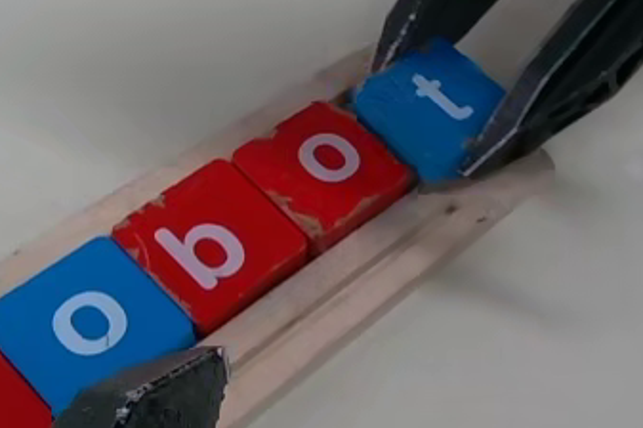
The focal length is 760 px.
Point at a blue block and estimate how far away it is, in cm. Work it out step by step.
Location: (88, 318)
Edges: (19, 370), (154, 284)
Size in pixels = √((154 − 19)² + (370 − 284)²) = 160 px
True size ≈ 3.1 cm
Distance from the camera = focal length × true size ÷ size in pixels = 760 × 3.1 ÷ 160 = 14.7 cm
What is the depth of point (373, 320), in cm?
17.1
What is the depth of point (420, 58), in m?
0.191
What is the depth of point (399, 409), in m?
0.162
